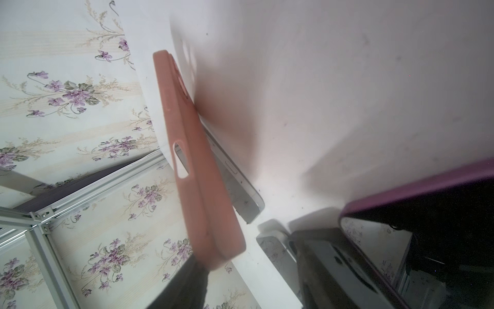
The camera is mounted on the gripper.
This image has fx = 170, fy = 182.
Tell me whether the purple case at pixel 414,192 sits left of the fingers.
no
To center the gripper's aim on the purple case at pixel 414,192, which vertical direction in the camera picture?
Direction: up.
